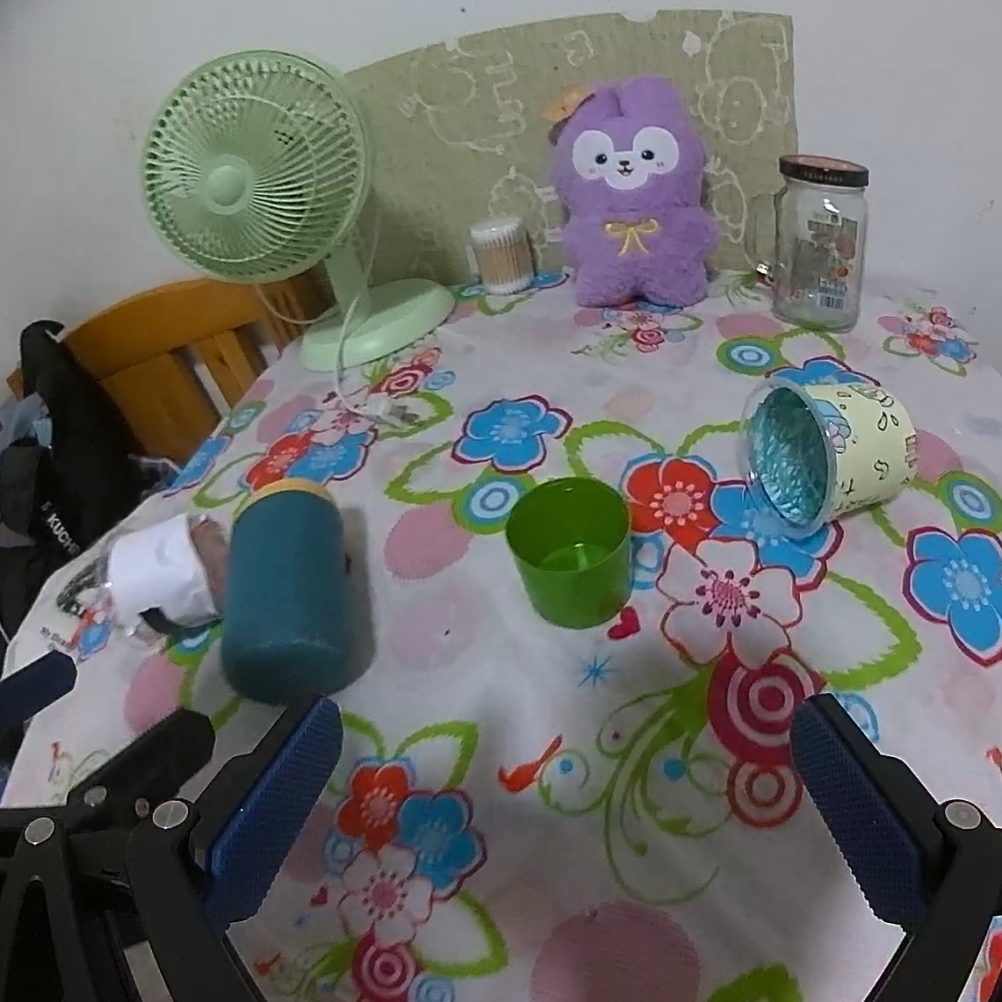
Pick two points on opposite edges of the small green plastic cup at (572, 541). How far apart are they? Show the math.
Real size: about 6.7 cm
Edges: (550, 481), (603, 623)
Size in the image = sqrt((603 - 550)^2 + (623 - 481)^2) = 152 px
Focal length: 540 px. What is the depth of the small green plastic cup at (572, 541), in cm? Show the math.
Depth = focal length * real size / size in the image = 540 * 6.7 / 152 = 23.8 cm
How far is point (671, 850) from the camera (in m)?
0.170
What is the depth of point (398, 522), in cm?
30.5
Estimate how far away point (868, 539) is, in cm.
24.6
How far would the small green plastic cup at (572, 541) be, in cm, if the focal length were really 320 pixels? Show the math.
Depth = focal length * real size / size in the image = 320 * 6.7 / 152 = 14.1 cm
